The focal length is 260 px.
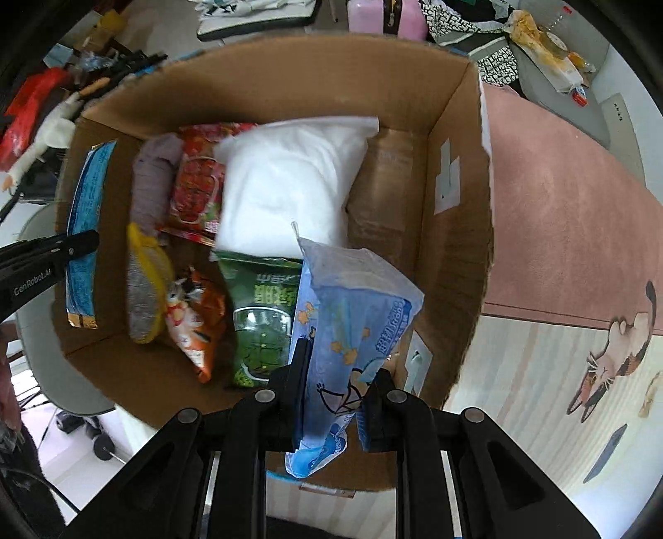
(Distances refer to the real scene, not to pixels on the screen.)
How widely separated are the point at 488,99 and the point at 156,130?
353 mm

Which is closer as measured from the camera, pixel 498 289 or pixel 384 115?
pixel 384 115

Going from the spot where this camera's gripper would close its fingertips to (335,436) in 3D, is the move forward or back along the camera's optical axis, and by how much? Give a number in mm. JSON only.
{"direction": "back", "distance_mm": 45}

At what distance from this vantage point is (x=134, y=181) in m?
0.182

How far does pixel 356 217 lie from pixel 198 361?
0.578ft

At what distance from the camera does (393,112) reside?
0.160 metres

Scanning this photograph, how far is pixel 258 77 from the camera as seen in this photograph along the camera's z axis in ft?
0.421

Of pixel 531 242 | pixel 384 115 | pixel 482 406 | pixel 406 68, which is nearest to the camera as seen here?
pixel 406 68

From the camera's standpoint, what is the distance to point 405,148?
18.9cm

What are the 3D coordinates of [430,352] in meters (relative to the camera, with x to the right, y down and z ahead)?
(0.061, 0.042, 0.141)

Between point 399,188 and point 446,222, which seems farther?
point 399,188

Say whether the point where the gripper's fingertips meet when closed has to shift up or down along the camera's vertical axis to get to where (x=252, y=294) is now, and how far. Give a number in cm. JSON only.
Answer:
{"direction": "up", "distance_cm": 2.8}

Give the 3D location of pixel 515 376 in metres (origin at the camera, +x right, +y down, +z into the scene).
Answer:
(0.201, 0.101, 0.207)

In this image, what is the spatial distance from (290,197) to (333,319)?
0.101 m

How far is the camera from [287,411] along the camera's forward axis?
0.072m

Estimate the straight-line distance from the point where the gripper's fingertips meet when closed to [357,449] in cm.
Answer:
8.2

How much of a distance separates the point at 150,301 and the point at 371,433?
21.5cm

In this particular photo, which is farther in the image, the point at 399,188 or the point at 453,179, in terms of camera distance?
the point at 399,188

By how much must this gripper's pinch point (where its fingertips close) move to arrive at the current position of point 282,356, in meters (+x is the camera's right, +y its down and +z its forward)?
(-0.033, 0.014, 0.039)

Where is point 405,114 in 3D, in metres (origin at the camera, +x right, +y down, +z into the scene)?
(0.059, -0.128, 0.159)

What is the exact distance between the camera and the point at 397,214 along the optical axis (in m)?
0.199

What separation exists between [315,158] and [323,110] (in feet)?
0.216

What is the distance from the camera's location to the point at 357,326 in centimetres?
7.1

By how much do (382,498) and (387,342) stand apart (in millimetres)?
333

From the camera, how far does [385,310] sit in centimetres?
7.1

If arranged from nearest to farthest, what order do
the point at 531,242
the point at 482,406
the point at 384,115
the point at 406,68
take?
the point at 406,68 < the point at 384,115 < the point at 531,242 < the point at 482,406

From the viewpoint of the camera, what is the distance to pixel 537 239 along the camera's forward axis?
0.614 ft
